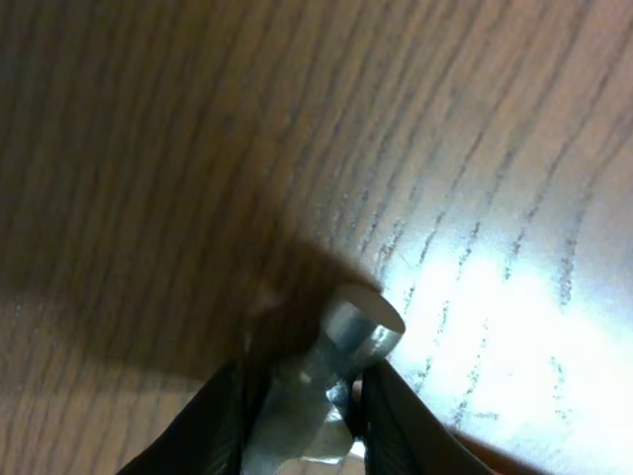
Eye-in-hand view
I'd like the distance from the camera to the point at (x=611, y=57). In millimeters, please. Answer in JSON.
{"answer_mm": 82}

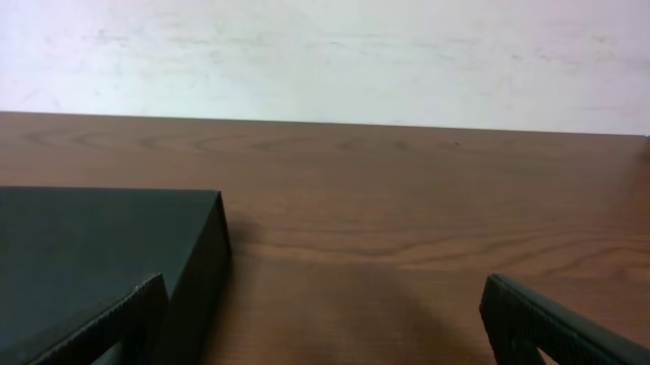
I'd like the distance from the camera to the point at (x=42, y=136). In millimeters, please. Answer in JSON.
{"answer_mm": 552}

